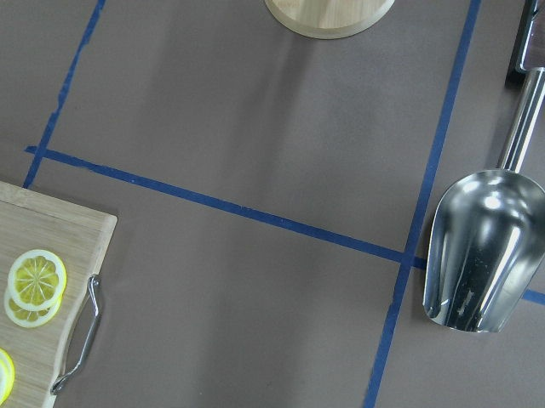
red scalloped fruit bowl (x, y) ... Red scalloped fruit bowl not visible.
